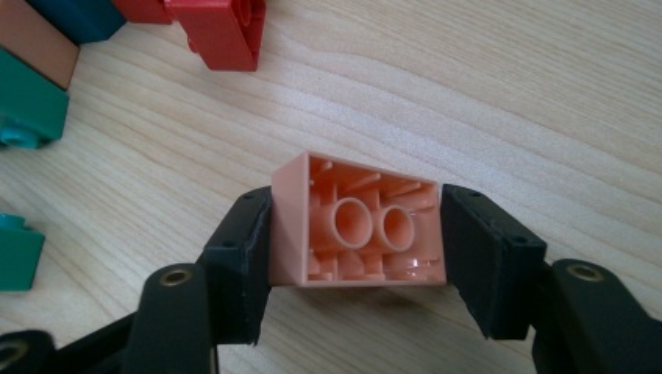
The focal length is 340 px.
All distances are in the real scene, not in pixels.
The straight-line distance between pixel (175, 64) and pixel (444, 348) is 13.9 cm.
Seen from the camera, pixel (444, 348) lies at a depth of 10.0 cm.
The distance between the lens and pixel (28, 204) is 11.9 cm.
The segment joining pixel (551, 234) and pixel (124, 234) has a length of 14.1 cm.
